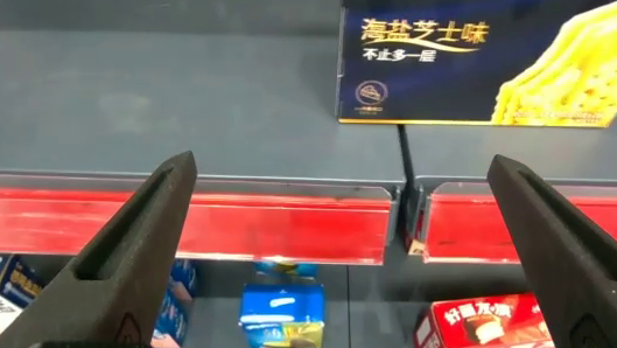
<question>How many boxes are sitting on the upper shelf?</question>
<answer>Just one box</answer>
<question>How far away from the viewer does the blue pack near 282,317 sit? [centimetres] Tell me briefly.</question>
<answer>Close to 43.7 centimetres.</answer>
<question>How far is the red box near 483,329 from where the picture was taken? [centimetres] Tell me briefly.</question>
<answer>Depth: 44.3 centimetres.</answer>
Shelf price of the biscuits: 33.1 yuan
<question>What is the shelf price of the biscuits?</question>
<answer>The shelf price of the biscuits is 33.1 yuan.</answer>
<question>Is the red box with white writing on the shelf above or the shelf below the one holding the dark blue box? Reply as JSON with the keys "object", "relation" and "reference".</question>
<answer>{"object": "red box", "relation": "on the shelf below", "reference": "dark blue box"}</answer>
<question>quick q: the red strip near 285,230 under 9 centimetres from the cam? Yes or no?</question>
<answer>no</answer>
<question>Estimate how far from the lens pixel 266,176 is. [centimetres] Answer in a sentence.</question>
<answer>Its depth is about 20.8 centimetres.</answer>
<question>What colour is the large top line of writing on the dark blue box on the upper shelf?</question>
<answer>The large top line of writing is gold.</answer>
